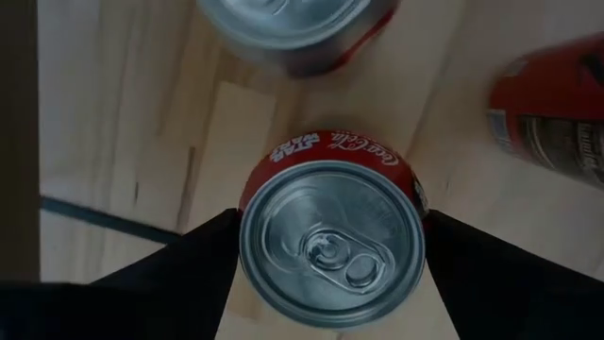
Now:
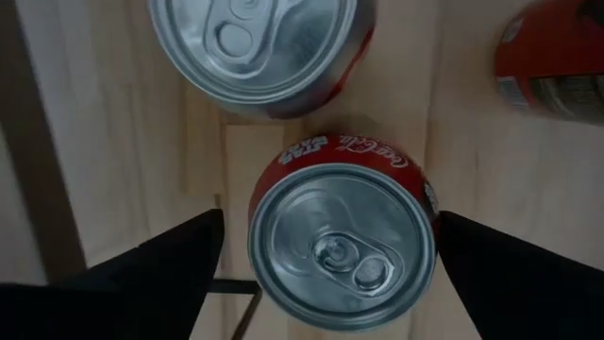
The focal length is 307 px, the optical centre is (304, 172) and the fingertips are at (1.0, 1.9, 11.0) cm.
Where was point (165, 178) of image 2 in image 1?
[144, 119]
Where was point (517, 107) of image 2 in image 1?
[499, 141]
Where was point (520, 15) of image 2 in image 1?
[525, 56]
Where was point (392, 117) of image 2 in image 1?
[383, 122]
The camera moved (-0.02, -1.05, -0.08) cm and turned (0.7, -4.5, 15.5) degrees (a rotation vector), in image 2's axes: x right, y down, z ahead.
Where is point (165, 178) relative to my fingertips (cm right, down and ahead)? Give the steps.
In image 1: (144, 119)
Lens distortion: small
Corrected for the turn = (144, 119) rotated by (-0.7, 4.5, -15.5) degrees = (166, 164)
Disparity in y = 164 - 178 = -14 px
Pixels from centre = 164 - 172 = -8 px
Depth = (focal length × move down - pixels from centre × move ahead) / disparity = (307 × (-1.05) - (-8) × (-0.08)) / (-14) = (-322.35 - 0.64) / (-14) = -322.99 / (-14) = 23.1 cm
Right of the camera = (x - centre x) × depth / focal length = (165 - 304) × 23.1 / 307 = -10.5 cm
Down from the camera = (y - centre y) × depth / focal length = (178 - 172) × 23.1 / 307 = 0.5 cm
Offset = (right, down, depth) - fingertips = (-10.5, 0.5, 23.1) - (1.0, 1.9, 11.0) = (-11.5, -1.4, 12.1) cm
Between the fingers? no
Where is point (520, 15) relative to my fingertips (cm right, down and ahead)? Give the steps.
In image 1: (525, 56)
Lens distortion: small
Corrected for the turn = (525, 56) rotated by (-0.7, 4.5, -15.5) degrees = (520, -7)
Disparity in y = -7 - 15 = -22 px
Pixels from centre = -7 - 172 = -179 px
Depth = (focal length × move down - pixels from centre × move ahead) / disparity = (307 × (-1.05) - (-179) × (-0.08)) / (-22) = (-322.35 - 14.32) / (-22) = -336.67 / (-22) = 15.3 cm
Right of the camera ≈ 11.0 cm
Down from the camera ≈ -7.9 cm
Offset = (right, down, depth) - fingertips = (11.0, -7.9, 15.3) - (1.0, 1.9, 11.0) = (10.0, -9.8, 4.3) cm
Between the fingers? no
